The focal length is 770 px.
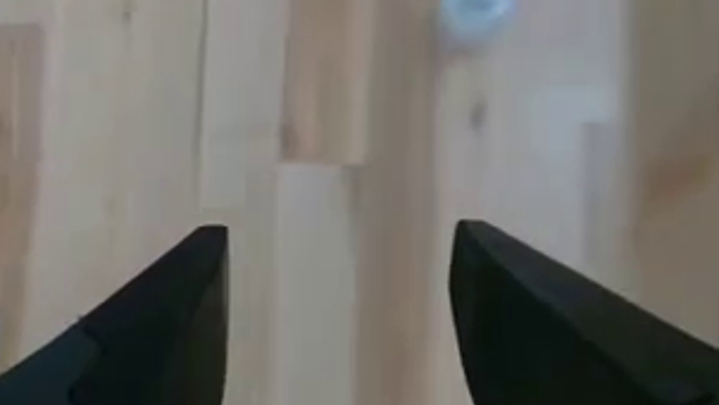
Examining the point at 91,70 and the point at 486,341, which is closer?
the point at 486,341

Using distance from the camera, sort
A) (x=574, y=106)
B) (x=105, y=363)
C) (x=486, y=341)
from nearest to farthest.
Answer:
(x=105, y=363), (x=486, y=341), (x=574, y=106)

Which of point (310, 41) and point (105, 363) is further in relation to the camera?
point (310, 41)

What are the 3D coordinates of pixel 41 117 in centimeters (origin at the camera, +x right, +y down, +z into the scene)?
(-17.8, -4.7, 41.3)

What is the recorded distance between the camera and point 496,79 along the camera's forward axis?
15.81 inches

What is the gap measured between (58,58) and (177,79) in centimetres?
7.1

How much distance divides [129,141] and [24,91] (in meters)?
0.07

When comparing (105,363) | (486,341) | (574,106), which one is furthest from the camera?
(574,106)

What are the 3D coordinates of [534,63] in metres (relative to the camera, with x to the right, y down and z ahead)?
(0.087, -0.071, 0.401)

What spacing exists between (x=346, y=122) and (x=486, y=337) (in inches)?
12.40

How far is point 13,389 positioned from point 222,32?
1.209 ft

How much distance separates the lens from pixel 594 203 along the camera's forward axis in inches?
15.69

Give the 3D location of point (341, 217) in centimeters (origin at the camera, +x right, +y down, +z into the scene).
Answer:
(-1.1, 0.7, 40.5)

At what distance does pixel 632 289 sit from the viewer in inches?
15.64

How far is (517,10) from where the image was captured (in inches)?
15.79

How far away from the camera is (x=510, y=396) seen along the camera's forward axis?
0.09m

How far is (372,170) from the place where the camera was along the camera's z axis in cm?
40.4

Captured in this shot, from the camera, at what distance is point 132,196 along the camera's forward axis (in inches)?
16.16

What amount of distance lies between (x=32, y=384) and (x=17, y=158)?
1.287 ft

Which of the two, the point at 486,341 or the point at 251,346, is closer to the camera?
the point at 486,341

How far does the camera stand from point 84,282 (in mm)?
411

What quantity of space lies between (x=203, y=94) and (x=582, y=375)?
35.8 centimetres

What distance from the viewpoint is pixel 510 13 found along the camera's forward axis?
0.40 meters
